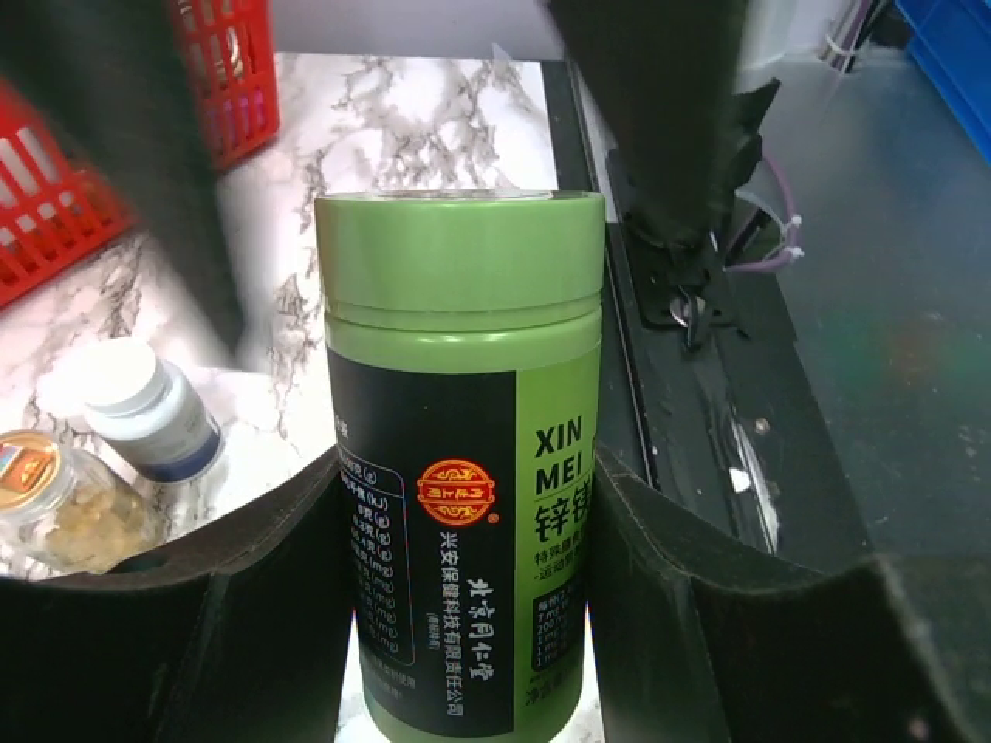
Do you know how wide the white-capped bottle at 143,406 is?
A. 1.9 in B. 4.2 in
A
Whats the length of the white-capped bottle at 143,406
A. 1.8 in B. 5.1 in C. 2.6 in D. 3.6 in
D
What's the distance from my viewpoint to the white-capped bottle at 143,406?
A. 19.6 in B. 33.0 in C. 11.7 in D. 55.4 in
C
